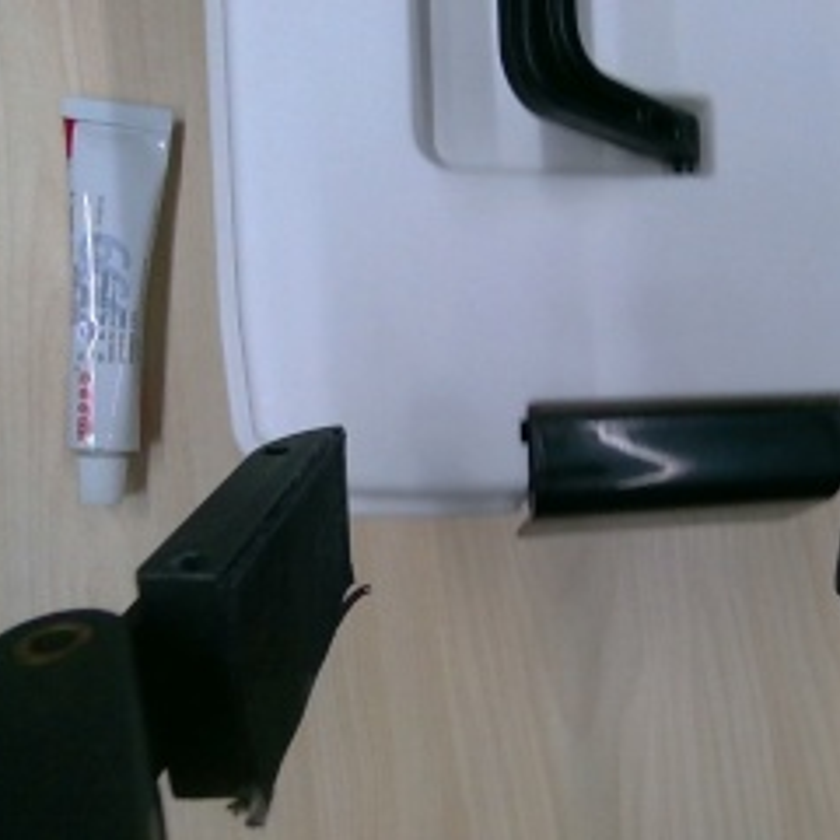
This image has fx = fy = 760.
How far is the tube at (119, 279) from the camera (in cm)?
25.8
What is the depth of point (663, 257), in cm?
15.0
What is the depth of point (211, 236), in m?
0.27
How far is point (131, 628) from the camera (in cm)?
6.7
